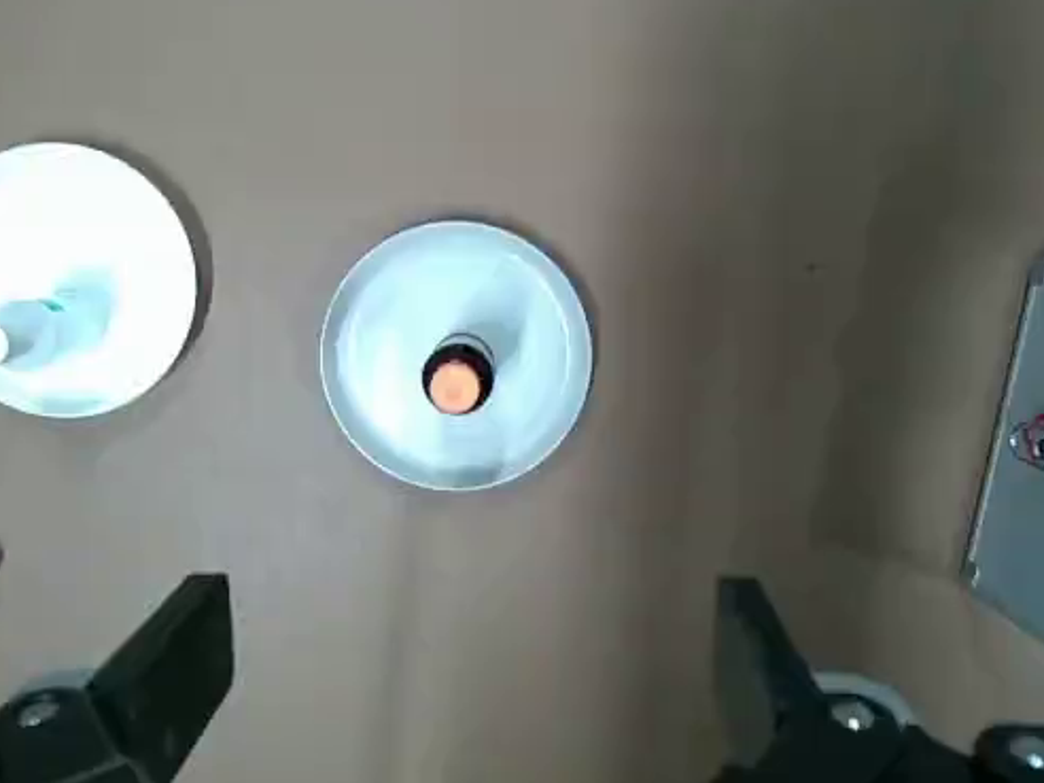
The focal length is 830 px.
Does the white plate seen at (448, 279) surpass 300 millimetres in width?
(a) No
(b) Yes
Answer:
(a) No
